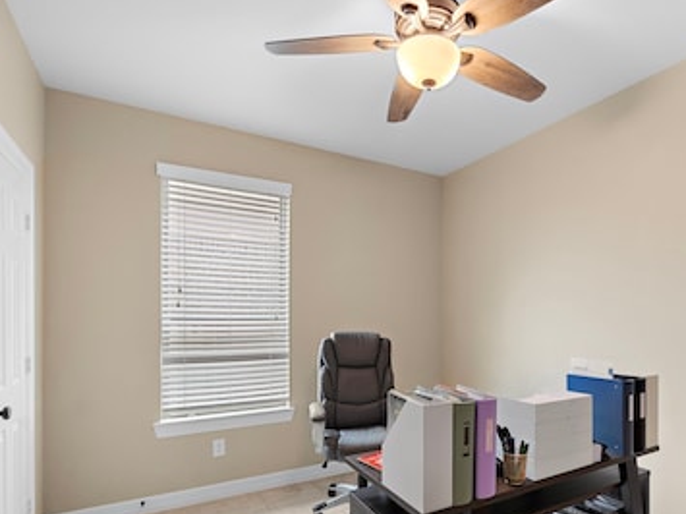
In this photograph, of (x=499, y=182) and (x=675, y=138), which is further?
(x=499, y=182)

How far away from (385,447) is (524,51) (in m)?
2.02

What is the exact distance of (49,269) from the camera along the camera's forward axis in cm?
296

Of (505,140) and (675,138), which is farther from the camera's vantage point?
(505,140)

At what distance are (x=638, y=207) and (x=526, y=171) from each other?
99cm

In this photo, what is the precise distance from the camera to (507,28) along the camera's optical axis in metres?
2.05

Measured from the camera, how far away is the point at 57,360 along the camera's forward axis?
292 cm

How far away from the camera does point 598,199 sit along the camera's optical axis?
2522 millimetres

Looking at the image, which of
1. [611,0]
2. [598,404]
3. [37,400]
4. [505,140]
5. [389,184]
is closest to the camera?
[598,404]

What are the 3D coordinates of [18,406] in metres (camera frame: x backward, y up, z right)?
(-2.36, -0.74, -1.48)

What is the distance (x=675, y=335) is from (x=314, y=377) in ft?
8.27

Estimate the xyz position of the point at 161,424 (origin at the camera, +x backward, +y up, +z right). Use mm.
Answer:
(-3024, -1120, -1124)

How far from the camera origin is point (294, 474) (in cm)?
327

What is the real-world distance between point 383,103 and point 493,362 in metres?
2.06

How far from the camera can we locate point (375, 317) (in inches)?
146

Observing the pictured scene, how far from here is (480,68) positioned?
1.87 metres

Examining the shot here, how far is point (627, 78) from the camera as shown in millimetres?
2332

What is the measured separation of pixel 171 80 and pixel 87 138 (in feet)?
2.24

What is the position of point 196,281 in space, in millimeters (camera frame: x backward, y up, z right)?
(-3269, -205, -933)

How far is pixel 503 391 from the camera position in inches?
124

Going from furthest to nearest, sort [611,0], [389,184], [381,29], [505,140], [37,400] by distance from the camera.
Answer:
[389,184] → [505,140] → [37,400] → [381,29] → [611,0]

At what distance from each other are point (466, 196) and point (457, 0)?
2.02 meters

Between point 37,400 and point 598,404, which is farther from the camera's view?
point 37,400
